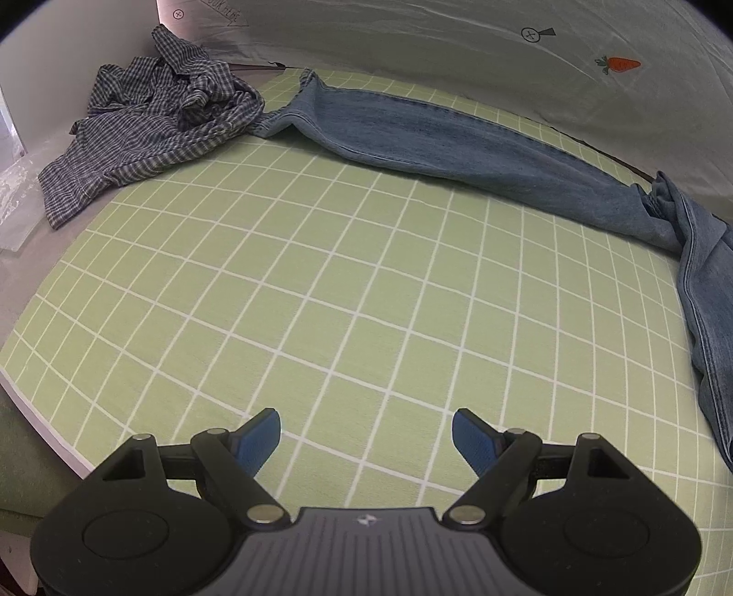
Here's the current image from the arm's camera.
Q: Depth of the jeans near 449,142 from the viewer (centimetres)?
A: 37.4 cm
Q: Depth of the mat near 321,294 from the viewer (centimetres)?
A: 24.8 cm
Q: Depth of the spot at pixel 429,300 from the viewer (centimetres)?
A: 25.1 cm
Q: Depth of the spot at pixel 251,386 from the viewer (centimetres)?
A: 20.9 cm
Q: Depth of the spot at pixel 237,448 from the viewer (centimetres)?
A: 9.5 cm
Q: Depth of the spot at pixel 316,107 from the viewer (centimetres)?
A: 39.6 cm
